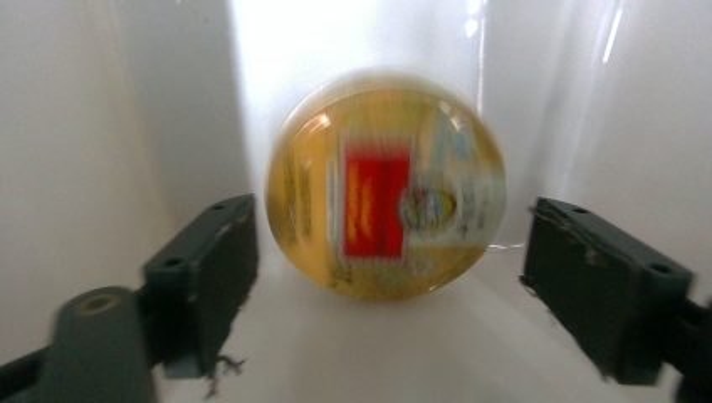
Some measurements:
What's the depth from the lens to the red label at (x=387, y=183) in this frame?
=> About 8 centimetres
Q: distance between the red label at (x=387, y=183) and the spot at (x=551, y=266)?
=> About 5 centimetres
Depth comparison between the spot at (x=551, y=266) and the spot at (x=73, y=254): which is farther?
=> The spot at (x=73, y=254)
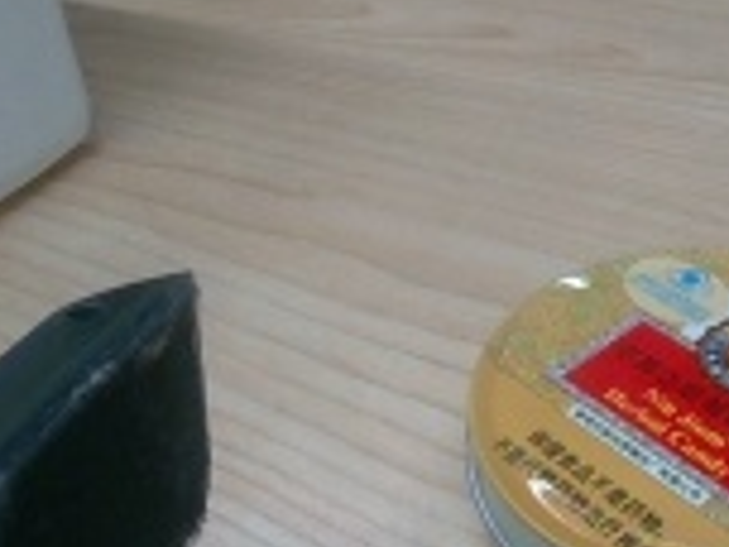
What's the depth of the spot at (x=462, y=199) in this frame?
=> About 24 centimetres
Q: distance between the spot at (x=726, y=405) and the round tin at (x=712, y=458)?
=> About 1 centimetre
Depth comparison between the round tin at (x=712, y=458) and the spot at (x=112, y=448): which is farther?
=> The round tin at (x=712, y=458)
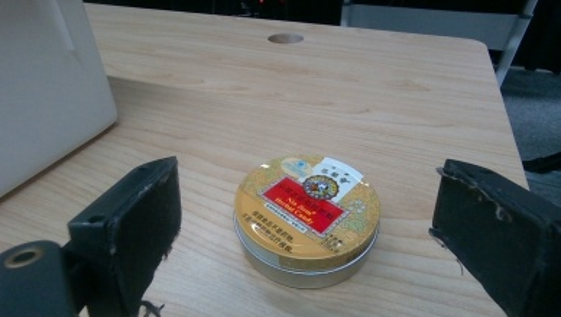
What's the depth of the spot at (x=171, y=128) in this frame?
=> About 25 centimetres
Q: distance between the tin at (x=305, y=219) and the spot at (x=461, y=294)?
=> About 8 centimetres
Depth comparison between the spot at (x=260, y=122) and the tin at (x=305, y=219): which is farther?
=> The spot at (x=260, y=122)
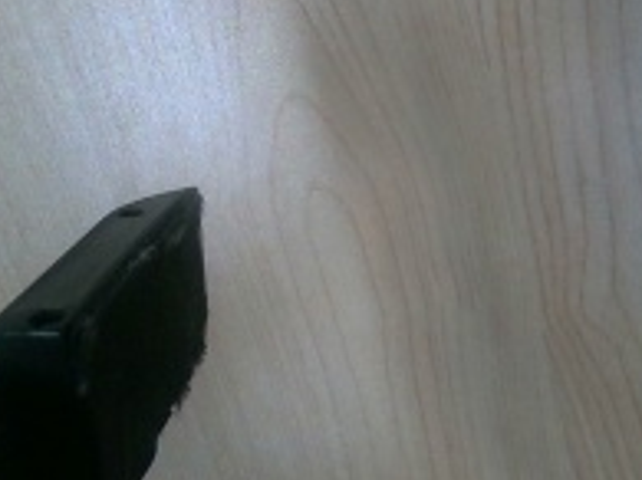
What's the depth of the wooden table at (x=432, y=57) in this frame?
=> About 15 centimetres
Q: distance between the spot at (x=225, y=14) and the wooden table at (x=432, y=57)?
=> About 5 centimetres
